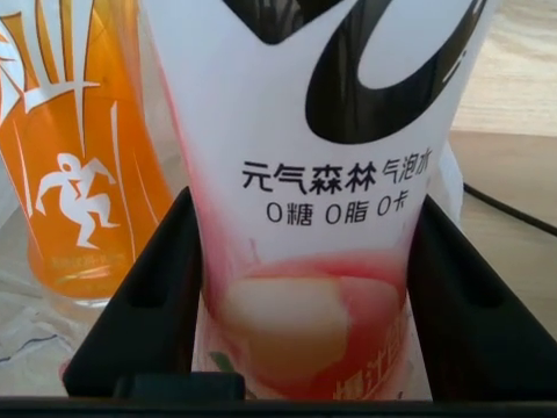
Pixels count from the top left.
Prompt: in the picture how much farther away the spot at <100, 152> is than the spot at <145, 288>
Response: Around 52 mm.

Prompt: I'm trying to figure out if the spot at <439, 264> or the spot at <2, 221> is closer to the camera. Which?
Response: The spot at <439, 264>.

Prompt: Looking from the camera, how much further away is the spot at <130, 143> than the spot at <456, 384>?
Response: Around 68 mm.

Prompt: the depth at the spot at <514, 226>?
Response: Around 233 mm.

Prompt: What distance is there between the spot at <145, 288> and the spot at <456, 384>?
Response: Around 68 mm.

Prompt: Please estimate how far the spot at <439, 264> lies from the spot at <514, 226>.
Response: Around 178 mm.

